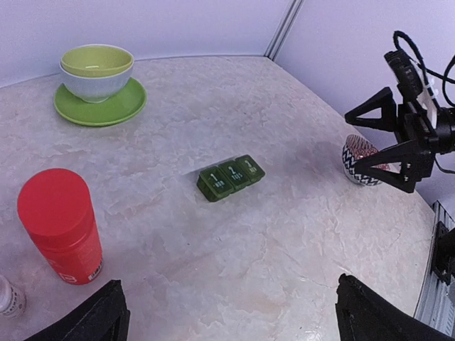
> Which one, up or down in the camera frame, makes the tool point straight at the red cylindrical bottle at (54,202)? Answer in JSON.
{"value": "up"}
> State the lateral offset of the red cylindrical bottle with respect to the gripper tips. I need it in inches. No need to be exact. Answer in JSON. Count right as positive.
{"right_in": -4}
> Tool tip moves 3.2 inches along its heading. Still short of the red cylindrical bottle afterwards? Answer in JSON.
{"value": false}
